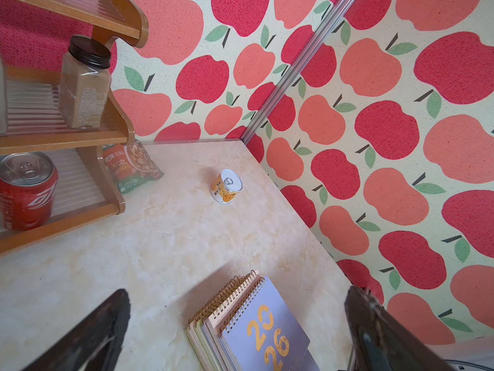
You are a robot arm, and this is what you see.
[request] How far do the fingertips need to slide left or right to match up with the green packet?
[reply] left by 22.6 cm
[request] Across and up/down, how far is the top calendar from where the TCP is pointing?
[reply] right by 5.4 cm and down by 30.2 cm
[request] Work out how far left or right the red can is from the claw.
[reply] left by 25.5 cm
[request] Given the gripper's current pointing direction, how far ahead of the fingertips is the top calendar?
[reply] 14.6 cm
